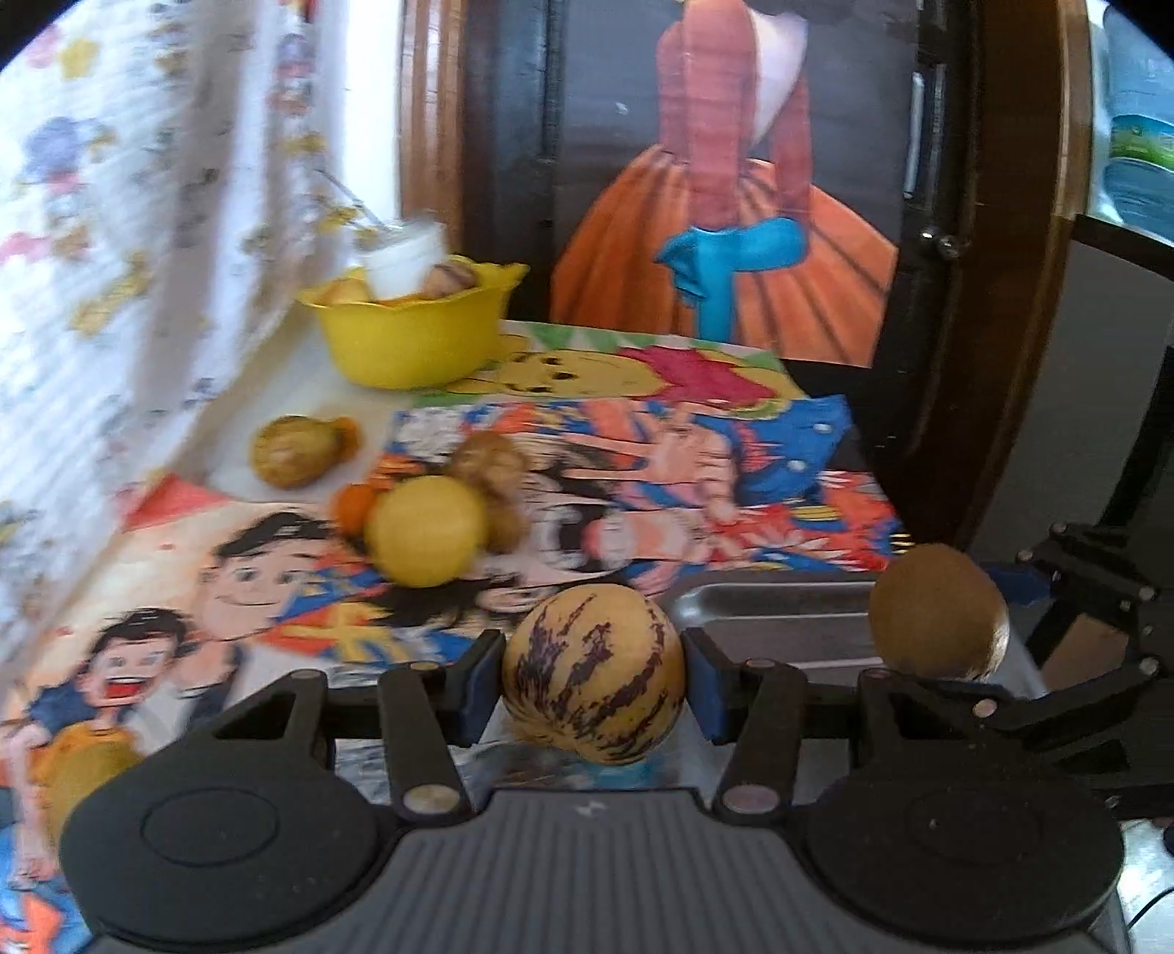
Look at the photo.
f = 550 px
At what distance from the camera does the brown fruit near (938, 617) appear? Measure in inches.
6.8 inches
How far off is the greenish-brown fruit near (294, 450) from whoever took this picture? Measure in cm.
32.1 centimetres
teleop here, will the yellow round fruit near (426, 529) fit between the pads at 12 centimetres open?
yes
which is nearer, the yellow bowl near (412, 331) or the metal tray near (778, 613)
the metal tray
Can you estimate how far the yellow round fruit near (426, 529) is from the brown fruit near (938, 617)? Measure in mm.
227 millimetres
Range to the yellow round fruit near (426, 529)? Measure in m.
0.254 metres
